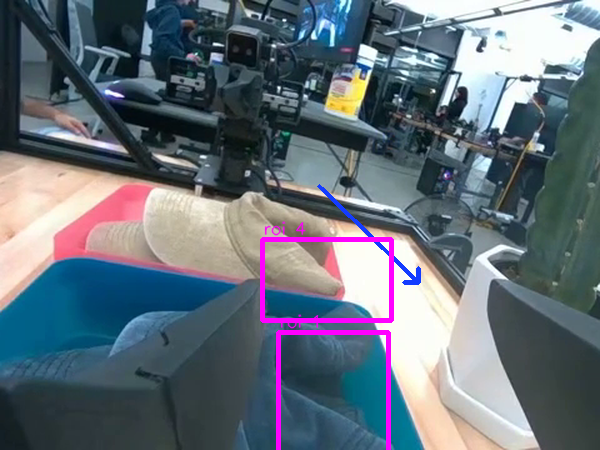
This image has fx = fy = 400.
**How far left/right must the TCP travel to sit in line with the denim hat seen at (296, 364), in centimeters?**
I'd say 4.5 cm to the left.

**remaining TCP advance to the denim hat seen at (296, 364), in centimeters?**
14.5 cm ahead.

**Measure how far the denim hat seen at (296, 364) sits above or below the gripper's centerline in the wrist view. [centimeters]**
I'd say 14.3 cm down.

